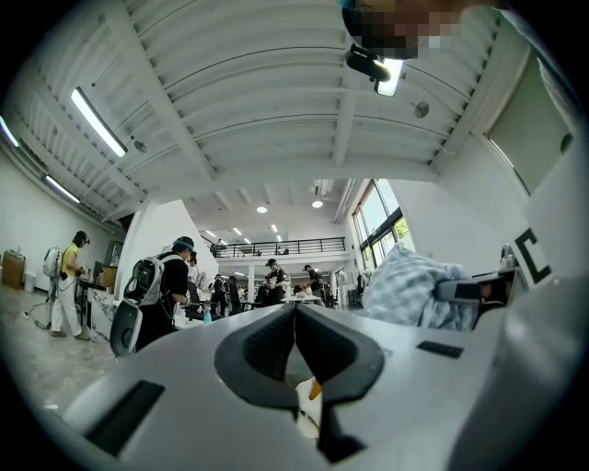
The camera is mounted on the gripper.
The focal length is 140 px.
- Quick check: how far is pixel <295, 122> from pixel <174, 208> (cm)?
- Roughly 418.7 centimetres in a straight line.
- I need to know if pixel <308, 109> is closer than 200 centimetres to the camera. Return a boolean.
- true
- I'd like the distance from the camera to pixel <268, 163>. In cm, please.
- Roughly 194.2 centimetres from the viewpoint.
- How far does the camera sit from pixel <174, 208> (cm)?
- 340.2 centimetres or so.
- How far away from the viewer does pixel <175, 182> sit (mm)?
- Pixel <175, 182> sits about 2024 millimetres away.
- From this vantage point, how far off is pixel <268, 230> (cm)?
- The camera is 737.4 centimetres from pixel <268, 230>.
